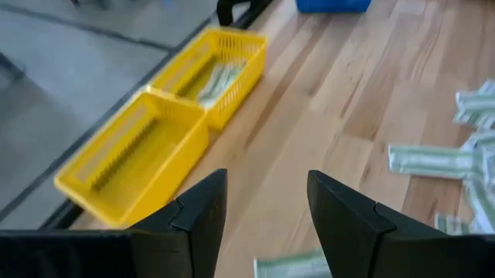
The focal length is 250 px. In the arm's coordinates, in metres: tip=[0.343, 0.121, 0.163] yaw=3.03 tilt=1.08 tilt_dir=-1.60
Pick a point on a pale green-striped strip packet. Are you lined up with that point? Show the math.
Pale green-striped strip packet: pixel (434, 161)
Where the gripper would land if lowered straight down: (288, 275)
Offset right in the picture ≈ 0.164 m
Offset up in the picture ≈ 0.099 m
Picture right, in the arm's axes = (cos(yaw), sin(yaw)) = (cos(3.03), sin(3.03)) = (-0.994, 0.111)
Picture up, in the arm's axes = (-sin(yaw), cos(yaw)) = (-0.111, -0.994)
Move = offset right × picture right + offset up × picture up = 0.164 × (-0.994, 0.111) + 0.099 × (-0.111, -0.994) = (-0.174, -0.080) m
New position = tip + move = (0.343, 0.121) + (-0.174, -0.080) = (0.169, 0.041) m
Length of the move = √((-0.174)² + (-0.080)²) = 0.192 m
Lined up (within 0.02 m)? 0.192 ≥ 0.02, so no
